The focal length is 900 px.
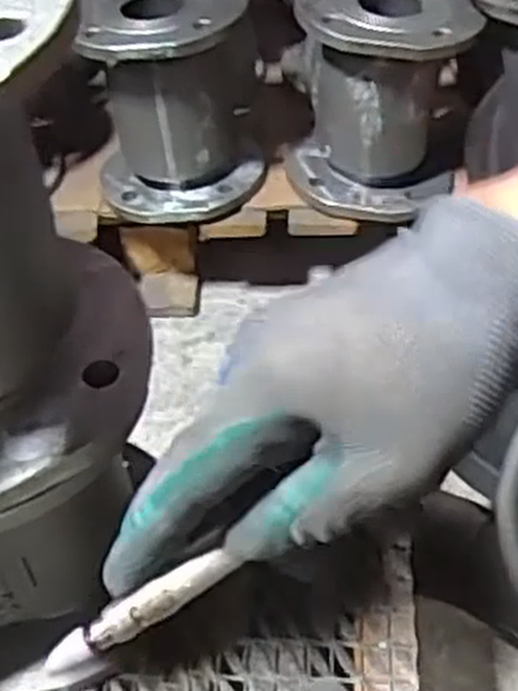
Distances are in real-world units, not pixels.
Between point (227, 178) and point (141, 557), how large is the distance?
681 millimetres

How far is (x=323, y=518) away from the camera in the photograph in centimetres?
30.3

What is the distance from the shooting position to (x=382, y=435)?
28.8 cm

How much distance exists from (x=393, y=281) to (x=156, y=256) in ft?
2.530

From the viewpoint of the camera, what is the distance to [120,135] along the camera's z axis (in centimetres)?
96.1

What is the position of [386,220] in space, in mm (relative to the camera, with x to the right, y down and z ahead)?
(136, -133, 942)

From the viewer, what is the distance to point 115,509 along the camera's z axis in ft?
1.836

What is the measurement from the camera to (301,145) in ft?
3.305

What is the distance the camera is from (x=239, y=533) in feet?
1.046

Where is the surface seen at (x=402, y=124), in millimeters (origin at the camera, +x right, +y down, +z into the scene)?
(146, -224, 892)

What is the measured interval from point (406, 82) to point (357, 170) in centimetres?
11.7

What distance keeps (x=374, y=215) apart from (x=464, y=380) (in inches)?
26.56

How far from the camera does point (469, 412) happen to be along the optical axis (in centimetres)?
28.7

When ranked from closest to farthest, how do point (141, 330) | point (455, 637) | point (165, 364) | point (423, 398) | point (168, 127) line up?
point (423, 398) < point (141, 330) < point (455, 637) < point (168, 127) < point (165, 364)

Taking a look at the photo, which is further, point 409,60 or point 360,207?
point 360,207

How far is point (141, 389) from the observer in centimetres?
44.6

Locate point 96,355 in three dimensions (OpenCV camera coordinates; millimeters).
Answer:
(-80, 4, 448)

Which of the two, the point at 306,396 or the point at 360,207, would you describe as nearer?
the point at 306,396

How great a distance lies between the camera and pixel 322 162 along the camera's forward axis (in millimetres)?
979

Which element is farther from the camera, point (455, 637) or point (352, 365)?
point (455, 637)

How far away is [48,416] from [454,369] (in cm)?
20.8

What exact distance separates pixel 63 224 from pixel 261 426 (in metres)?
0.705

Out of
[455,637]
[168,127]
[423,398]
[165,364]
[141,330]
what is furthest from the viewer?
[165,364]
